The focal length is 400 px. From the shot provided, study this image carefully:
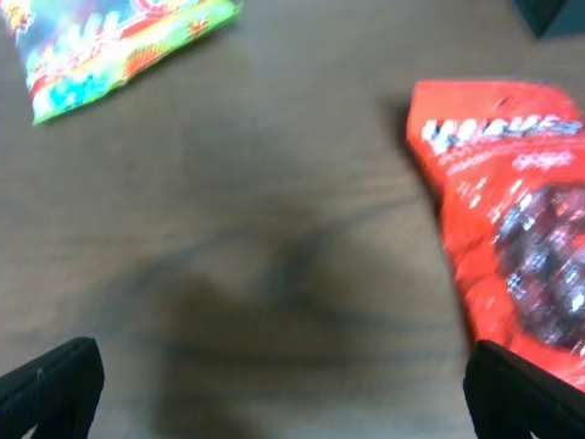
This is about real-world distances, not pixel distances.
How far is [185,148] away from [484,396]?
0.651 feet

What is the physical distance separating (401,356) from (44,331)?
0.175 metres

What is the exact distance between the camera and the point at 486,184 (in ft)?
0.620

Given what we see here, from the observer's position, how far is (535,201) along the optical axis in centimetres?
18.3

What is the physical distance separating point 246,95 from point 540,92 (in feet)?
0.558

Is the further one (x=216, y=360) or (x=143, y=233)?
(x=143, y=233)

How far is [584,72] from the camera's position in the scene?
25.9 centimetres

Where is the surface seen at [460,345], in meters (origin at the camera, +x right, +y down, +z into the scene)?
(0.080, 0.060, 0.191)

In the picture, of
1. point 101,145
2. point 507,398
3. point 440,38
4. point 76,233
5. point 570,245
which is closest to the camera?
point 507,398

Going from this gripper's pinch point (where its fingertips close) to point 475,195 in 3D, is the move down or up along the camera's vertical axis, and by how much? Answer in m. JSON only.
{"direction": "up", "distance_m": 0.045}

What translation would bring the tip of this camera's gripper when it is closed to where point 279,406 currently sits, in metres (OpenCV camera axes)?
(-0.002, 0.052, 0.085)

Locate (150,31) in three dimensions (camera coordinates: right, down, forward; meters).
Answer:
(-0.088, -0.117, 0.241)

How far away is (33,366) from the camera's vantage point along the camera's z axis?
7.6cm

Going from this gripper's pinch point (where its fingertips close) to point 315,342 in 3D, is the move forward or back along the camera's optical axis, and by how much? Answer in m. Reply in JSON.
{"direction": "forward", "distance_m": 0.096}

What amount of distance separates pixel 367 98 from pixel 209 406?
0.196m

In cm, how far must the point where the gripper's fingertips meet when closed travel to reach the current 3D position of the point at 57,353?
4.8

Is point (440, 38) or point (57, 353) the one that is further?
point (440, 38)

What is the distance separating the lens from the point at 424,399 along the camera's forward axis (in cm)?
18.2

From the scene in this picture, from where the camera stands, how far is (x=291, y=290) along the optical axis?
201mm

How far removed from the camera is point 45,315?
19.5 centimetres

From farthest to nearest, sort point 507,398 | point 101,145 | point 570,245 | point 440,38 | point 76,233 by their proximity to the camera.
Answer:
point 440,38
point 101,145
point 76,233
point 570,245
point 507,398

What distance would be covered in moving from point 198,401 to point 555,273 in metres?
0.170

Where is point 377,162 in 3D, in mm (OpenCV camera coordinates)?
(49, -33, 231)

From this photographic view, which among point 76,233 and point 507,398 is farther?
point 76,233

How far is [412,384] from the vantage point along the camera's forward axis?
18.4cm

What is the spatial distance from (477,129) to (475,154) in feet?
0.059

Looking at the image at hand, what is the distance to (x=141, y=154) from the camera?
23.2 centimetres
